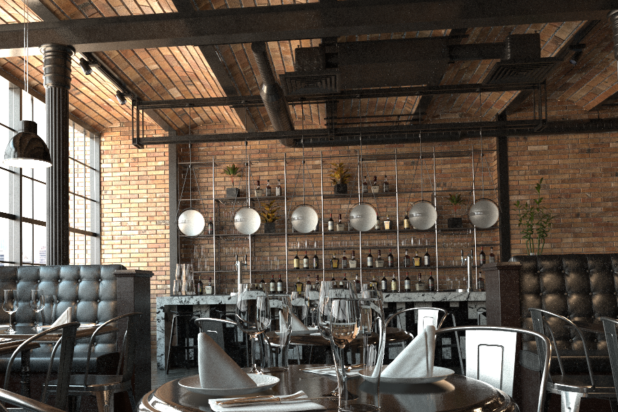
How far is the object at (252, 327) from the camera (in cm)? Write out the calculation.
Edge pixels: (251, 285), (251, 370)
Real size ≈ 22.1 cm
Size in pixels = 370 - 285 = 85 px
Focal length ≈ 610 px
Depth = focal length · real size / size in pixels = 610 · 22.1 / 85 = 158.6 cm
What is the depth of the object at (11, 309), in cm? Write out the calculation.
Edge pixels: (10, 289), (10, 334)
Real size ≈ 26.4 cm
Size in pixels = 334 - 289 = 45 px
Depth = focal length · real size / size in pixels = 610 · 26.4 / 45 = 357.9 cm
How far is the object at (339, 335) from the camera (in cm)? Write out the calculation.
Edge pixels: (339, 288), (339, 406)
Real size ≈ 25.0 cm
Size in pixels = 406 - 288 = 118 px
Depth = focal length · real size / size in pixels = 610 · 25.0 / 118 = 129.2 cm
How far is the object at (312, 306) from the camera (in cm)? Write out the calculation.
Edge pixels: (311, 284), (311, 327)
Real size ≈ 23.7 cm
Size in pixels = 327 - 284 = 43 px
Depth = focal length · real size / size in pixels = 610 · 23.7 / 43 = 336.2 cm
